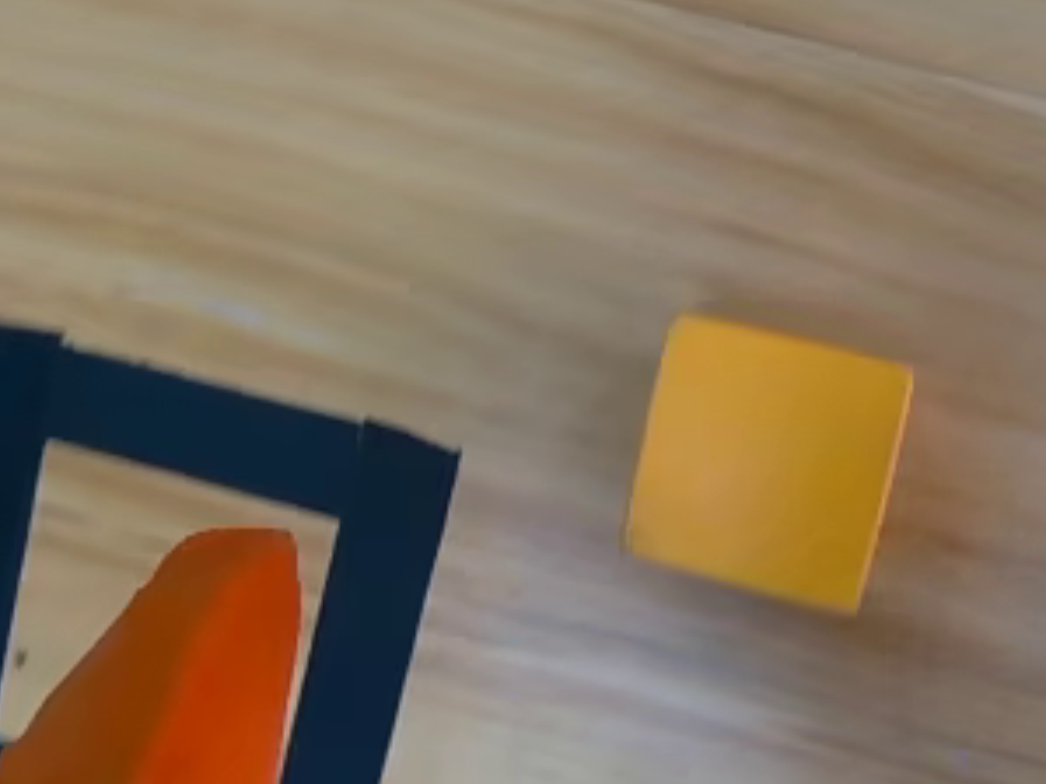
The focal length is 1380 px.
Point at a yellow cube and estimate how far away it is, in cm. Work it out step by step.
Location: (767, 449)
Edges: (736, 582), (797, 341)
Span in the image = sqrt((797 - 736)^2 + (582 - 341)^2) = 249 px
Real span: about 3.8 cm
Distance from the camera = focal length * real span / span in the image = 1380 * 3.8 / 249 = 21.1 cm
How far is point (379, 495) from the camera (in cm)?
26.3
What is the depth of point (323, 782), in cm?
27.1
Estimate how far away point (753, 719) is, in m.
0.258
